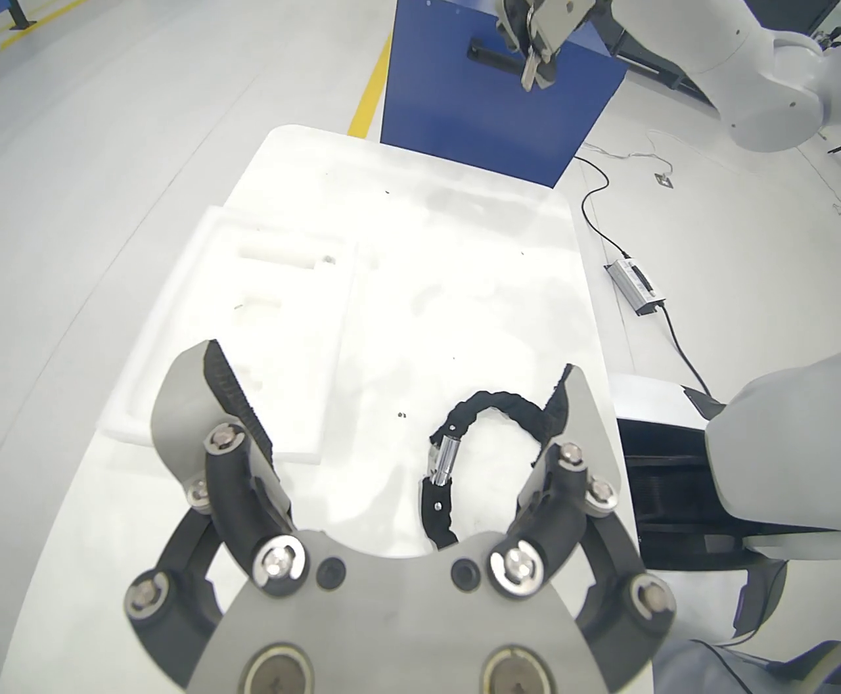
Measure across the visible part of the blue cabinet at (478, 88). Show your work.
Physical span ≈ 40.1 cm
Edges: (389, 65), (596, 120)
Span in pixels = sqrt((596 - 389)^2 + (120 - 65)^2) = 214 px
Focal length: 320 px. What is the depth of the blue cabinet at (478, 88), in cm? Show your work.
Distance = focal length * physical span / span in pixels = 320 * 40.1 / 214 = 60.0 cm
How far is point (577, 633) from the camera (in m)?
0.050
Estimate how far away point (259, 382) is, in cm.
31.9
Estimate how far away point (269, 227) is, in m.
0.417
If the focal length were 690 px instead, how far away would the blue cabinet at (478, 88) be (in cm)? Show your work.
Distance = focal length * physical span / span in pixels = 690 * 40.1 / 214 = 129.3 cm
